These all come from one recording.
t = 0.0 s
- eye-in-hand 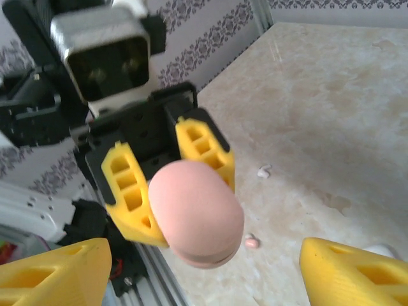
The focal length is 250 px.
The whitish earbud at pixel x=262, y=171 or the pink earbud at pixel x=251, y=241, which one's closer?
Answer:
pink earbud
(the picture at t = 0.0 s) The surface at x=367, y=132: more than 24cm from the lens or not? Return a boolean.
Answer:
True
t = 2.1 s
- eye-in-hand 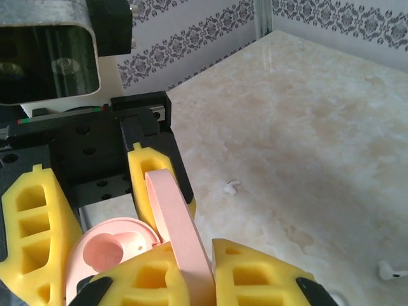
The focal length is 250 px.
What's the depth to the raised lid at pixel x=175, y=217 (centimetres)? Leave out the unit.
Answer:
7.6
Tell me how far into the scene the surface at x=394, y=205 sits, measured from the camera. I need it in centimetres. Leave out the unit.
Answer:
36.4
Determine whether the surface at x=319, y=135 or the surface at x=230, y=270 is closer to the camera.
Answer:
surface at x=230, y=270
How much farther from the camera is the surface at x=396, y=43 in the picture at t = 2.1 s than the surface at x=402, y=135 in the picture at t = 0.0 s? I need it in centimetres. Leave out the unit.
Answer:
12.0
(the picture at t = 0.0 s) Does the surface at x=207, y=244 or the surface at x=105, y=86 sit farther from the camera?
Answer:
surface at x=105, y=86
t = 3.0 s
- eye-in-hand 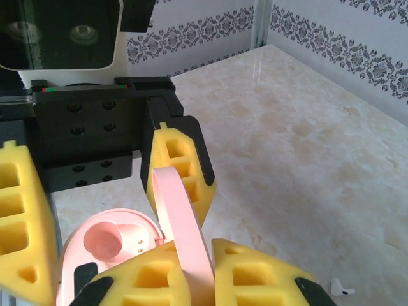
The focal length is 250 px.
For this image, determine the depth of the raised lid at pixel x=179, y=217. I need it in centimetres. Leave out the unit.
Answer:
7.5
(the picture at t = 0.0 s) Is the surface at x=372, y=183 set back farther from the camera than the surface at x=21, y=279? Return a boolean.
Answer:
True
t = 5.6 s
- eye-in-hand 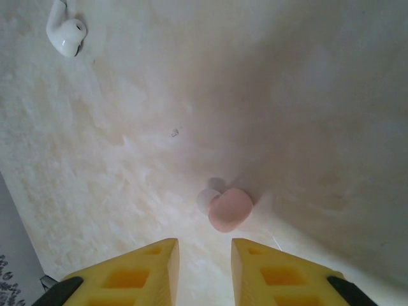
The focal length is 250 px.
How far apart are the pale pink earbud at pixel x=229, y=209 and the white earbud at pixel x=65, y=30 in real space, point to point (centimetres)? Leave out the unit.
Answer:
13.4
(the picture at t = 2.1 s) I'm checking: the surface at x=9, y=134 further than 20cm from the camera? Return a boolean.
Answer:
False
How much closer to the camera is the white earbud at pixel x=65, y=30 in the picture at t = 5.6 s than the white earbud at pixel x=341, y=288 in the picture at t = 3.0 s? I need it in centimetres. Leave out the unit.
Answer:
18.9
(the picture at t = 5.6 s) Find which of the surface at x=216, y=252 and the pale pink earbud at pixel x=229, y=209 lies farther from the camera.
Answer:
surface at x=216, y=252
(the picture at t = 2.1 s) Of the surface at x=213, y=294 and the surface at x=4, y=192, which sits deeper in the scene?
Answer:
surface at x=4, y=192
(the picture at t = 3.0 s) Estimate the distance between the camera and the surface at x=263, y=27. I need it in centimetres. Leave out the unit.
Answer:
80.4
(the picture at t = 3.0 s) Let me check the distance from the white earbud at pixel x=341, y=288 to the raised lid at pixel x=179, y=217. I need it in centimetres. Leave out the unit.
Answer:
35.5
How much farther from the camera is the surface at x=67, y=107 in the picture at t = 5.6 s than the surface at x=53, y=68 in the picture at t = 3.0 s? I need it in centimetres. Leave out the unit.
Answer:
9.4
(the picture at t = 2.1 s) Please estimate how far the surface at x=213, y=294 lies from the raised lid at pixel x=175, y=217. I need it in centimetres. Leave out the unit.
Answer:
2.3
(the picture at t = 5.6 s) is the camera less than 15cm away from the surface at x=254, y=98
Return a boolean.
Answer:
True
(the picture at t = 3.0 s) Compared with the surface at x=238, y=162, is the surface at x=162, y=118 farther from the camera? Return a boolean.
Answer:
False
